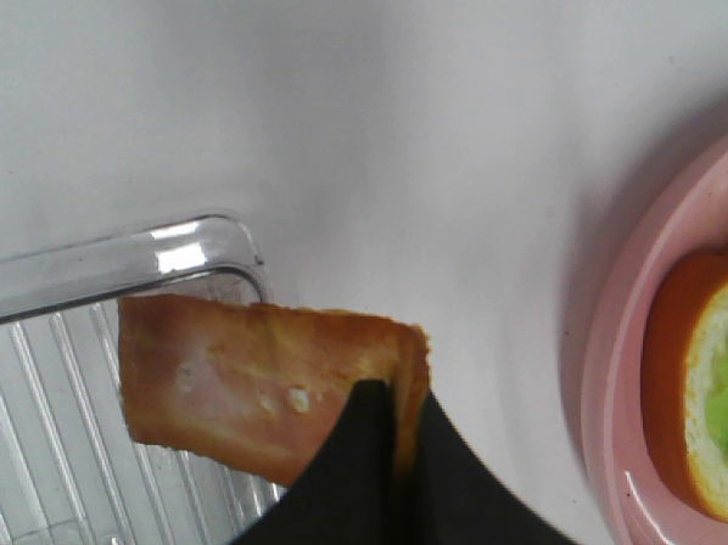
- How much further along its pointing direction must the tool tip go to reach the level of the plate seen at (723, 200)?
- 10.1 cm
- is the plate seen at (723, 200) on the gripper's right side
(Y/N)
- Y
